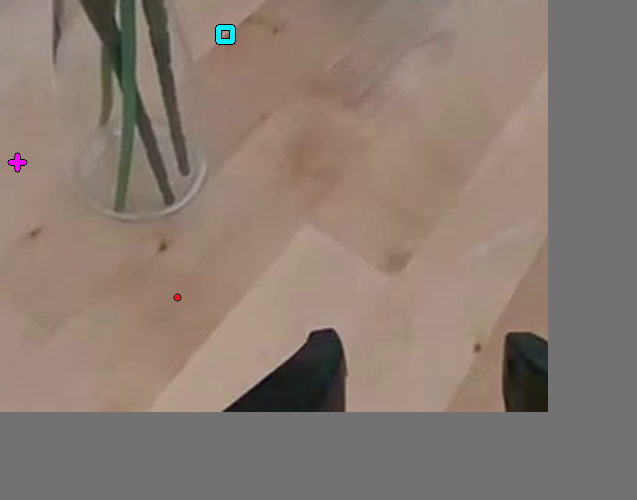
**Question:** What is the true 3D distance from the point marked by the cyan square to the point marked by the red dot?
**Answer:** 15 cm

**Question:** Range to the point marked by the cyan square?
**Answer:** 36 cm

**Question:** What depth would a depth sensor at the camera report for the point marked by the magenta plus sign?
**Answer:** 31 cm

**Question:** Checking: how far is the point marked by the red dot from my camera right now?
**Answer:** 28 cm

